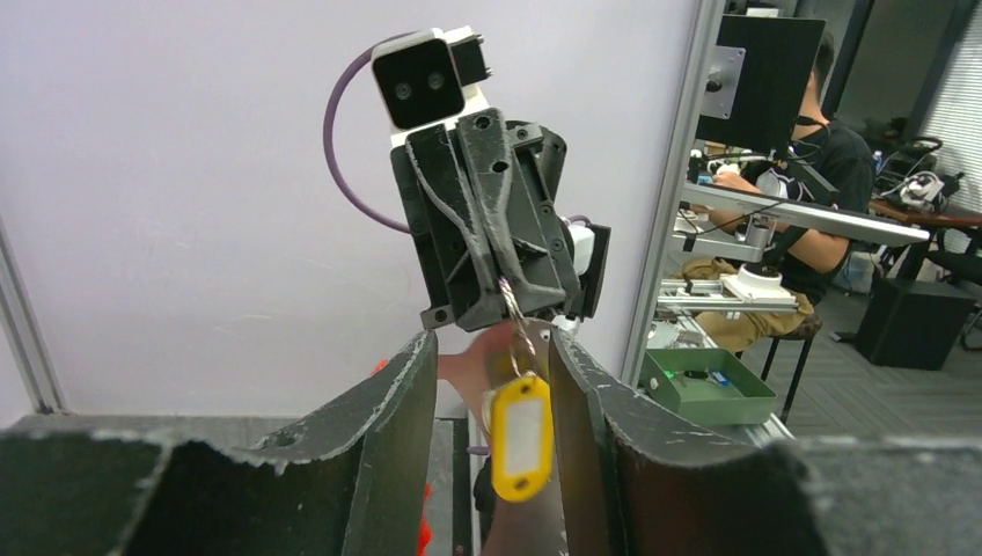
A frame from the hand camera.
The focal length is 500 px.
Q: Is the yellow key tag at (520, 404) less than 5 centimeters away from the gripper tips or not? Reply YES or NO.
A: YES
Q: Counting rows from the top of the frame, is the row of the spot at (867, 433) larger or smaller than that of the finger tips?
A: larger
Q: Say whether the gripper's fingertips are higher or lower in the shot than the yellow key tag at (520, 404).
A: higher
